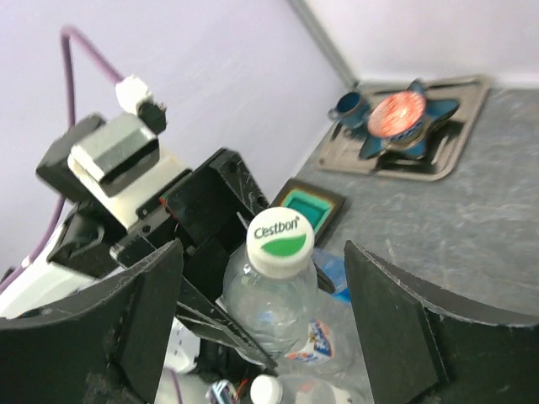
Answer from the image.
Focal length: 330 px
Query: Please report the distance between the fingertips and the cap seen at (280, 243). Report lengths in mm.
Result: 8
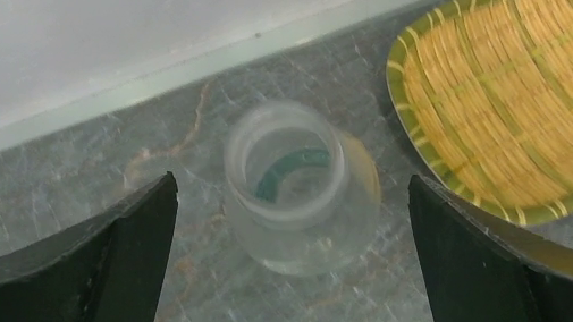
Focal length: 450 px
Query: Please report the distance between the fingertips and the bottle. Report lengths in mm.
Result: 34
